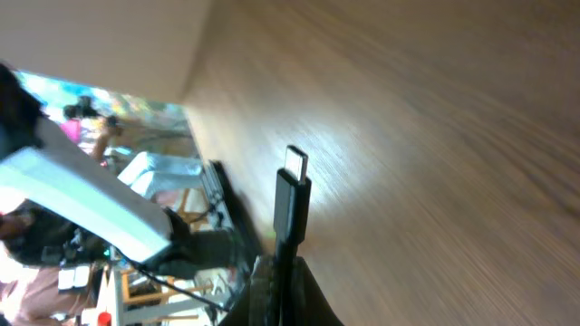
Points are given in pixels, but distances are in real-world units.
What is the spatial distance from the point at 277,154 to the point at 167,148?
285.1 centimetres

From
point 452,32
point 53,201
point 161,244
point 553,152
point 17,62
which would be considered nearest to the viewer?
point 553,152

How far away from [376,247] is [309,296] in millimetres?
259

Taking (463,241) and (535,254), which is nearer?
(535,254)

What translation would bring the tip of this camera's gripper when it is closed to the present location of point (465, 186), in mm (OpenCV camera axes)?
(147, -15, 146)

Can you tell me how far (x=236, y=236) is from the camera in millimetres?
487

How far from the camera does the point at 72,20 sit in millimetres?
646

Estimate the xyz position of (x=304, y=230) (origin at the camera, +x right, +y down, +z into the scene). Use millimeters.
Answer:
(5, 21, 92)

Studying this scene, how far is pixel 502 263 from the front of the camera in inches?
8.47

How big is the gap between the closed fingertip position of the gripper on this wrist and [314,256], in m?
0.292

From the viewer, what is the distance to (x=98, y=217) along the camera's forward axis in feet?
1.066

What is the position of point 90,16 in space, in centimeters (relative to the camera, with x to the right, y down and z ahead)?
(-44.5, -32.8, 65.6)

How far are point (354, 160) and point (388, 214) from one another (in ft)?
0.236

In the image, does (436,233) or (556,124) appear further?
(436,233)

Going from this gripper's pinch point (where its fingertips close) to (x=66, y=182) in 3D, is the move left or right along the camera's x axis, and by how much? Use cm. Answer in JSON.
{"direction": "left", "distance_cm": 21.6}

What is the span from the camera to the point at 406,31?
0.300 metres

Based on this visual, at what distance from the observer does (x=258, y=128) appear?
513 millimetres

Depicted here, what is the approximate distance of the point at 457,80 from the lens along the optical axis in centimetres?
25.5

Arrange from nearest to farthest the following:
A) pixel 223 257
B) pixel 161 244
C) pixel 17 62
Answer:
pixel 161 244 → pixel 223 257 → pixel 17 62

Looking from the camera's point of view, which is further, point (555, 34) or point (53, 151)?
point (53, 151)

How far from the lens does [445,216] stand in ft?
0.823

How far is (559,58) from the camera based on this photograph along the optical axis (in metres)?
0.202

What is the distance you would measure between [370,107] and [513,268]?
0.194 meters

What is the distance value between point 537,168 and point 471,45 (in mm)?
114

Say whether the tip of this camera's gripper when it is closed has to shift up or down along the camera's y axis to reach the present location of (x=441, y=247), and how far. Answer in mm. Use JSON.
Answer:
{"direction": "down", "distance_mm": 39}

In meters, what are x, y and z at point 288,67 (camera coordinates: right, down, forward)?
(0.002, -0.147, 0.458)

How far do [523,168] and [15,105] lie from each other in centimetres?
40.9
